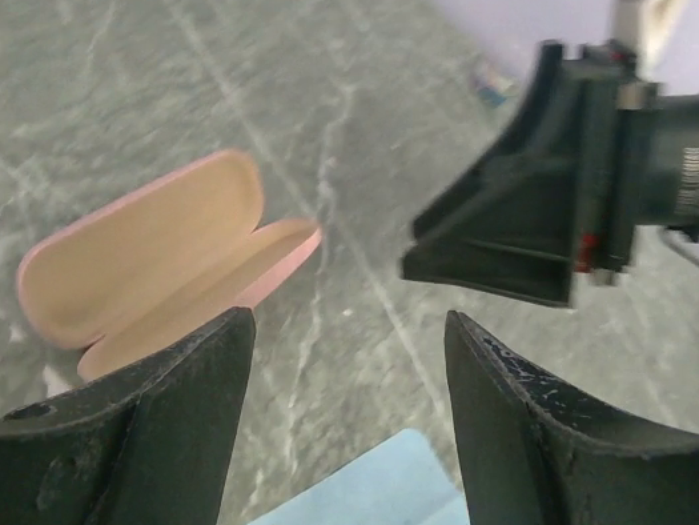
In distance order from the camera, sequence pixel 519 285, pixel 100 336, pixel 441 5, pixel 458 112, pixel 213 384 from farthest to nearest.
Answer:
pixel 441 5
pixel 458 112
pixel 100 336
pixel 519 285
pixel 213 384

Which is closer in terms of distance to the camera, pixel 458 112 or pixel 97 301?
pixel 97 301

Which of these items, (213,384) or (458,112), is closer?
(213,384)

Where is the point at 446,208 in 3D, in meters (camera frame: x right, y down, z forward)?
(0.049, -0.027, 0.259)

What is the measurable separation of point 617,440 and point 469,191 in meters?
0.209

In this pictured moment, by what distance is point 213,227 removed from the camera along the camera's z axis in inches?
13.72

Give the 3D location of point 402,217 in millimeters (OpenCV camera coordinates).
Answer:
(45, -38, 440)

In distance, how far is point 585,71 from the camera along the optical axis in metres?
0.188

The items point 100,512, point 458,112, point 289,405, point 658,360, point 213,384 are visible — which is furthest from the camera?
point 458,112

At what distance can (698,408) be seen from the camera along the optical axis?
462 mm

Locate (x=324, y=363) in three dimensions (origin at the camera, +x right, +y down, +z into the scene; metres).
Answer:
(-0.016, 0.065, 0.339)

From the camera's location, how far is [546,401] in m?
0.082

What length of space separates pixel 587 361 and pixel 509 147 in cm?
26.4

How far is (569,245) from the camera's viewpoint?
21.4 cm

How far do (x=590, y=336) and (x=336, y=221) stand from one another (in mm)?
250

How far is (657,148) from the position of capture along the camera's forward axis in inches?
7.68

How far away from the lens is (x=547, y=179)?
20.7 centimetres

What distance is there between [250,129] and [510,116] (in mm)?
330

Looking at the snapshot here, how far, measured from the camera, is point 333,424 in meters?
0.319

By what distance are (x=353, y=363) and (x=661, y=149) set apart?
0.728ft

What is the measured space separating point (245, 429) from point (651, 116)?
0.252m

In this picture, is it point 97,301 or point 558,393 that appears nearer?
point 558,393

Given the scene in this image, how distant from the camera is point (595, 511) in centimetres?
5.3
